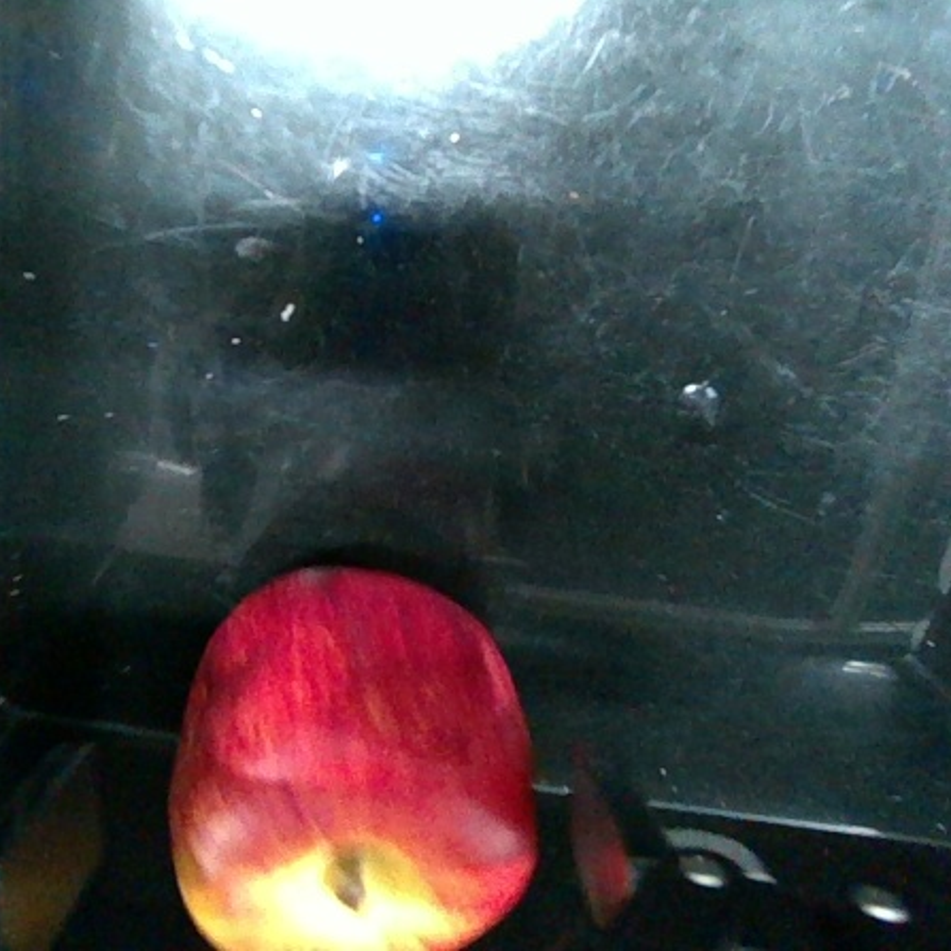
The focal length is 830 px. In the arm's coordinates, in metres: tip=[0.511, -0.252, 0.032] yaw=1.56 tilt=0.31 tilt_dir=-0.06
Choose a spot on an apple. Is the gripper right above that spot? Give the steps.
Apple: pixel (354, 803)
Spot straight below the gripper: (340, 761)
Gap right in the image: about 0.005 m
Gap up in the image: about 0.014 m, ignoring height (the point only appears below the landing spot because of the viewpoint)
Image right, in the arm's axes = (cos(yaw), sin(yaw)) = (cos(1.56), sin(1.56)) = (0.011, 1.000)
Image up, in the arm's axes = (-sin(yaw), cos(yaw)) = (-1.000, 0.011)
Move = gap right * image right + gap up * image up = 0.005 * (0.011, 1.000) + 0.014 * (-1.000, 0.011) = (-0.014, 0.005) m
Target = tip + move = (0.511, -0.252) + (-0.014, 0.005) = (0.497, -0.247) m
Distance to move = sqrt((-0.014)^2 + 0.005^2) = 0.015 m
Lined up (within 0.02 m)? 0.015 < 0.02, so yes
